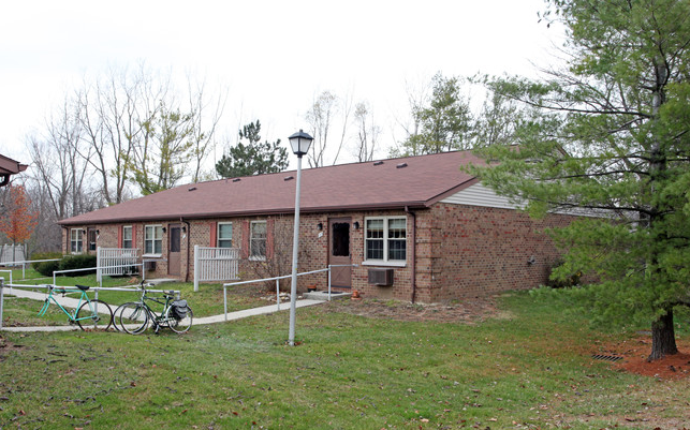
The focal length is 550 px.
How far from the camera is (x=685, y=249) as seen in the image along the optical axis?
7.66 meters

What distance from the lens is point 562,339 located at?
10600 mm

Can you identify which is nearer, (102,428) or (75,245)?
(102,428)

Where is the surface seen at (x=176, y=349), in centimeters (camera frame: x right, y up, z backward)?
(-255, -203, -830)

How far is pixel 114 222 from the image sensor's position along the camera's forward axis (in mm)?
24136

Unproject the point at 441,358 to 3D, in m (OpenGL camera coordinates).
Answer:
(1.53, -2.28, -8.71)

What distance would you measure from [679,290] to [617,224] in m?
1.38

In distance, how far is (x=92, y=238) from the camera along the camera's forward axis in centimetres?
2586

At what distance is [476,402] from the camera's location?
21.8 feet

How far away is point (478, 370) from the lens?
26.6ft

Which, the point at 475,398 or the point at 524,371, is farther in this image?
the point at 524,371

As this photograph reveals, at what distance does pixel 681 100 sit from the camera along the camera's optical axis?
7.44m

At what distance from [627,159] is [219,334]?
7593mm

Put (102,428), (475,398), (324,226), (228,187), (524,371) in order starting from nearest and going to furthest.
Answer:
(102,428) → (475,398) → (524,371) → (324,226) → (228,187)

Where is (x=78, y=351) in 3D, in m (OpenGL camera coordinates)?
(-3.57, -1.83, -7.37)

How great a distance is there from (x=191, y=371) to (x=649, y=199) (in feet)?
22.5

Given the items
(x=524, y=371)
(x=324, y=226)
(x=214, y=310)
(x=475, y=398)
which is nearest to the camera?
(x=475, y=398)

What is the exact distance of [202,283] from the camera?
61.0ft

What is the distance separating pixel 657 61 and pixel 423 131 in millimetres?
26005

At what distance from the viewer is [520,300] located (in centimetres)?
1472

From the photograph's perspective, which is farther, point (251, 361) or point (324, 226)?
point (324, 226)

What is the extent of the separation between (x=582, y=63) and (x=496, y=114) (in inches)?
905

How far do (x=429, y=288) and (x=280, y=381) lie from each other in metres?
7.68
